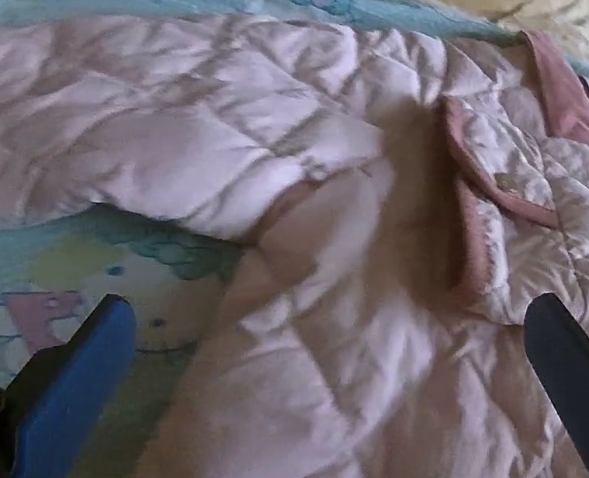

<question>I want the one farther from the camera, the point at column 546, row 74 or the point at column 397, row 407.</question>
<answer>I'd go with the point at column 546, row 74.</answer>
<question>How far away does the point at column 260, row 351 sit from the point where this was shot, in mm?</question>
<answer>It's roughly 191mm from the lens.</answer>
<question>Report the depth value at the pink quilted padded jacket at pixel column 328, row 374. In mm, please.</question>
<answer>Looks like 194mm.</answer>
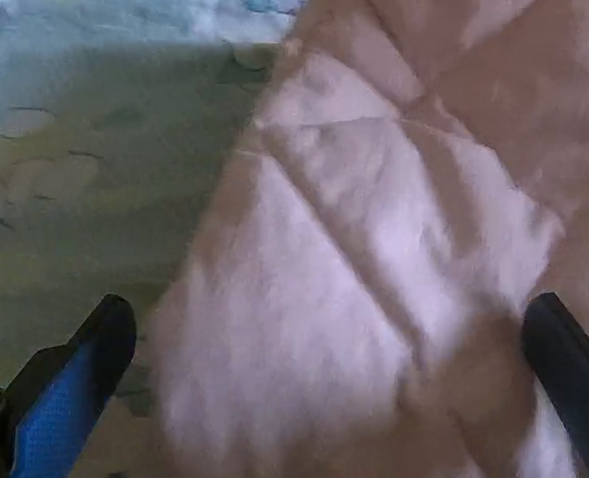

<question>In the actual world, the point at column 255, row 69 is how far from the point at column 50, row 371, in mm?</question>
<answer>It comes to 229mm.</answer>
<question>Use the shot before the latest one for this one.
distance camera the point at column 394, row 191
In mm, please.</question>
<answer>About 259mm.</answer>
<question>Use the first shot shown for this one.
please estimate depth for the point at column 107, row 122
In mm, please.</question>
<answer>It's 217mm away.</answer>
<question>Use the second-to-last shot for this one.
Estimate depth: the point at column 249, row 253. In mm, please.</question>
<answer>237mm from the camera.</answer>
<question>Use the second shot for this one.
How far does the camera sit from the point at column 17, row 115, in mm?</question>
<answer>It's roughly 226mm from the lens.</answer>
